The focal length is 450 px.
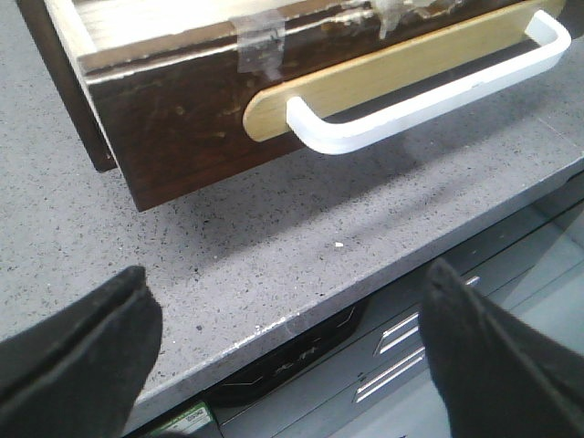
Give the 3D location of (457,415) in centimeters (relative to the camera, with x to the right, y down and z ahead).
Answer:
(3.5, 4.6, 9.5)

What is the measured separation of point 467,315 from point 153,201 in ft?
0.503

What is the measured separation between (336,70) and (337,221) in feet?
0.540

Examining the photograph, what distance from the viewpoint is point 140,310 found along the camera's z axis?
0.095m

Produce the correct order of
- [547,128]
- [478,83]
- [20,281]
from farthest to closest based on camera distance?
[547,128] → [20,281] → [478,83]

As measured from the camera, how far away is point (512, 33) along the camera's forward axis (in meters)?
0.242

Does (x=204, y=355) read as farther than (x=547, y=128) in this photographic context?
No

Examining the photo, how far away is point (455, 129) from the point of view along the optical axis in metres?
0.402

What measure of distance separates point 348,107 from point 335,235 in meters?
0.137

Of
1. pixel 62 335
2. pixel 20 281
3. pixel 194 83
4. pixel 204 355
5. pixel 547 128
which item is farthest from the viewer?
pixel 547 128

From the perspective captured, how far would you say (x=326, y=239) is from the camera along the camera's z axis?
1.079 ft

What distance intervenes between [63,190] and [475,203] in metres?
0.323

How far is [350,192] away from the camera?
0.356 m

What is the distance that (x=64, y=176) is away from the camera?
0.361 metres

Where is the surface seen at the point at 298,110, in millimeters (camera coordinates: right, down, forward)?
(3, -37, 187)

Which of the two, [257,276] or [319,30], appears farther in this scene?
[257,276]

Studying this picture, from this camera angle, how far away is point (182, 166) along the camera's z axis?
0.197 metres

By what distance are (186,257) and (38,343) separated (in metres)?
0.248

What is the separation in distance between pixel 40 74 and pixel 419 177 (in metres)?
0.371

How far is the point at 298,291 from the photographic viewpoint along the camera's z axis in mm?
303

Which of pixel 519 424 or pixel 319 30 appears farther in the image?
pixel 319 30

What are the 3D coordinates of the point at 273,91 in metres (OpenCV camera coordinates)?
(-0.008, -0.044, 0.184)

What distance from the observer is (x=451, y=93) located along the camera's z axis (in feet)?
0.645
